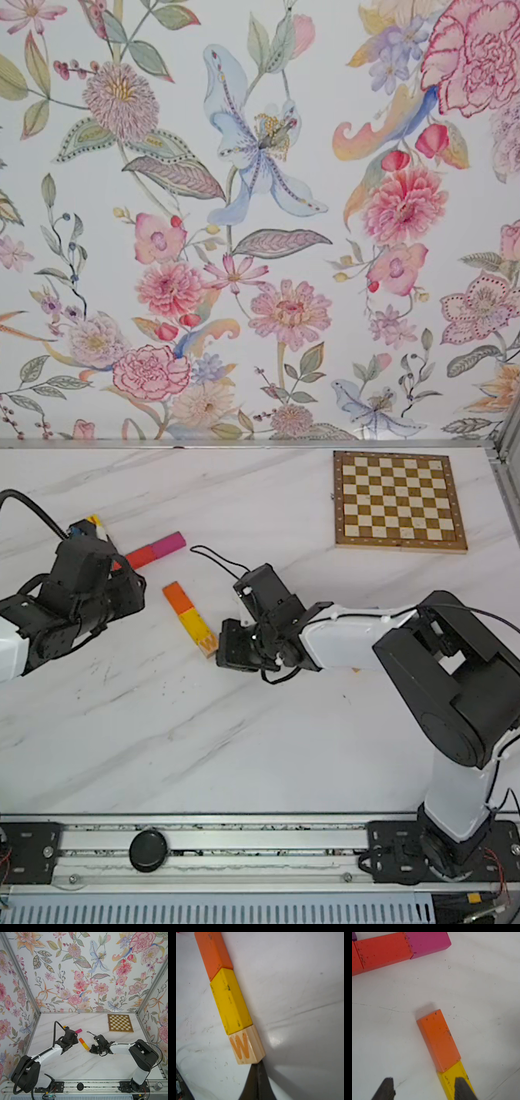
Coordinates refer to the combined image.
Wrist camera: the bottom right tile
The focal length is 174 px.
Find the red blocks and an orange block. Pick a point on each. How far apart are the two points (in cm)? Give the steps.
Red blocks: pixel (382, 950), depth ~ 19.1 cm
Orange block: pixel (438, 1040), depth ~ 19.5 cm
Difference in the image plane ~ 11.2 cm
Depth difference = 19.5 - 19.1 = 0.4 cm
Distance = sqrt(difference in the image plane**2 + depth difference**2) = sqrt(11.2**2 + 0.4**2) = 11.2 cm
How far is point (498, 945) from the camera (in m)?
0.291
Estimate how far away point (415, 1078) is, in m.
0.191
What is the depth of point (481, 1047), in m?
0.234
